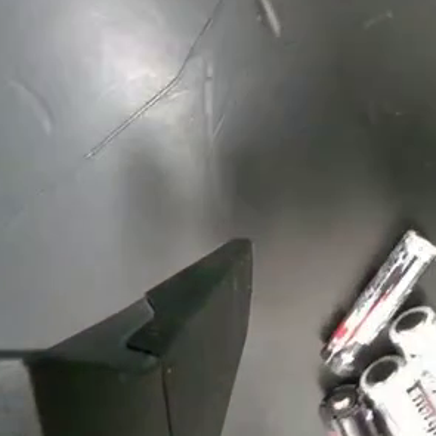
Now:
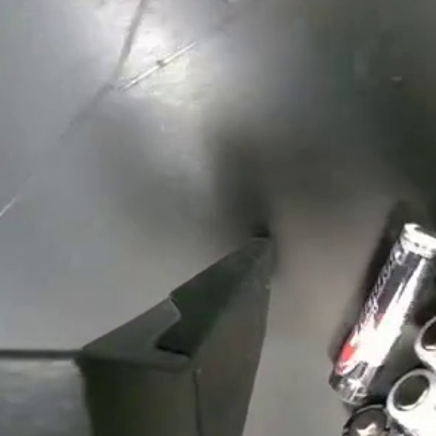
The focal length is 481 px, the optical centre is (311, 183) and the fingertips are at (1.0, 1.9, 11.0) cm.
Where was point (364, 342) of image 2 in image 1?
[356, 324]
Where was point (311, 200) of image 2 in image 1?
[308, 209]
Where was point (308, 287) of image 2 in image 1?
[303, 279]
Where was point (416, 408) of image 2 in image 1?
[383, 386]
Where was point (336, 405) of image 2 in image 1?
[315, 385]
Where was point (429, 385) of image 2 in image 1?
[397, 367]
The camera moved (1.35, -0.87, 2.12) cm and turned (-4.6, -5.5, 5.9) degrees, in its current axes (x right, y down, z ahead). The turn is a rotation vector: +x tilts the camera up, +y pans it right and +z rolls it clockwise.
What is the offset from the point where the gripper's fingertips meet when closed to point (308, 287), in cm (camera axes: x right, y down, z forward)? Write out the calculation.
In image 1: (303, 279)
Lens distortion: small
Without the rotation = (303, 279) rotated by (4.6, 5.5, -5.9) degrees = (357, 238)
Parallax in x = 357 - 308 = 49 px
Pixels from centre = 357 - 311 = 46 px
Depth = (focal length · move right - pixels from centre · move ahead) / parallax = (481 · 1.35 - 46 · 2.12) / 49 = (649.35 - 97.52) / 49 = 551.83 / 49 = 11.3 cm
Right of the camera = (x - centre x) · depth / focal length = (308 - 311) · 11.3 / 481 = -0.1 cm
Down from the camera = (y - centre y) · depth / focal length = (287 - 183) · 11.3 / 481 = 2.4 cm
Offset = (right, down, depth) - fingertips = (-0.1, 2.4, 11.3) - (1.0, 1.9, 11.0) = (-1.1, 0.5, 0.3) cm
Between the fingers? yes
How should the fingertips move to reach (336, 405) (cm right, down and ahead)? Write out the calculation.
In image 1: (315, 385)
Lens distortion: small
Without the rotation = (315, 385) rotated by (4.6, 5.5, -5.9) degrees = (379, 339)
Parallax in y = 339 - 405 = -66 px
Pixels from centre = 339 - 183 = 156 px
Depth = (focal length · move down - pixels from centre · move ahead) / parallax = (481 · (-0.87) - 156 · 2.12) / (-66) = (-418.47 - 330.72) / (-66) = -749.19 / (-66) = 11.4 cm
Right of the camera = (x - centre x) · depth / focal length = (336 - 311) · 11.4 / 481 = 0.6 cm
Down from the camera = (y - centre y) · depth / focal length = (405 - 183) · 11.4 / 481 = 5.3 cm
Offset = (right, down, depth) - fingertips = (0.6, 5.3, 11.4) - (1.0, 1.9, 11.0) = (-0.4, 3.4, 0.4) cm
Between the fingers? no
